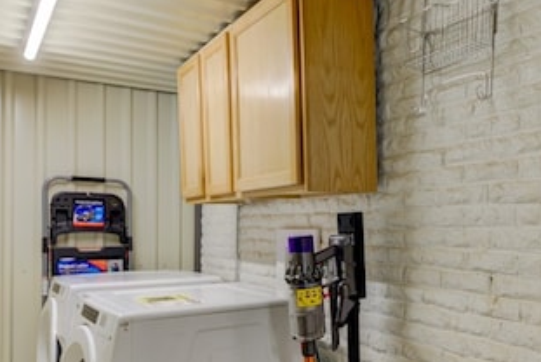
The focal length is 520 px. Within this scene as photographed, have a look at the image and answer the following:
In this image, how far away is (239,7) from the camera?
9.04 ft

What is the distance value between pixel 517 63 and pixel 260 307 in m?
1.42

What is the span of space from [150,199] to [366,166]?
245 cm

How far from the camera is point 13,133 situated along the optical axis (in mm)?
3878

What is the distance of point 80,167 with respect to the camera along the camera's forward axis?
13.2 ft

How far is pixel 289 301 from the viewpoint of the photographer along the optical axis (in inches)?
83.1

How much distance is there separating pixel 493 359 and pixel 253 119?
4.80ft

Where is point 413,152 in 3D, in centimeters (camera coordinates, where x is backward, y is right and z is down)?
(-204, 57, -12)

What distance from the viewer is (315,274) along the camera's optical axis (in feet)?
6.61

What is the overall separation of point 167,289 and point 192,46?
1.45 metres

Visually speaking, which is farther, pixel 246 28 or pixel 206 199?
pixel 206 199

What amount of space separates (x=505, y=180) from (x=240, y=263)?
224cm

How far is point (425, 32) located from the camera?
203 centimetres

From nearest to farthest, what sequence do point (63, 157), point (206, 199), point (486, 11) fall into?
1. point (486, 11)
2. point (206, 199)
3. point (63, 157)

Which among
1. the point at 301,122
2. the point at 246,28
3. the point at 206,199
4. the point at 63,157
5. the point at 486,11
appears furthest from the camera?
the point at 63,157

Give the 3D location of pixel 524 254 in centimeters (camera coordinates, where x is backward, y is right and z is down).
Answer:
(-151, 80, 23)

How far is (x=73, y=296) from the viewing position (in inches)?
109

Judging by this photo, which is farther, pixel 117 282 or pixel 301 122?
pixel 117 282

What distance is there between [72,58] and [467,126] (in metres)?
2.63

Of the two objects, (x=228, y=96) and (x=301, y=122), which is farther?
(x=228, y=96)

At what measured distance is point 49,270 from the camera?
12.5 feet

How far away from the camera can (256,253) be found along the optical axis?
10.9 ft

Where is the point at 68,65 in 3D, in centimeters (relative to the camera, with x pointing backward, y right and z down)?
(-372, -122, -70)
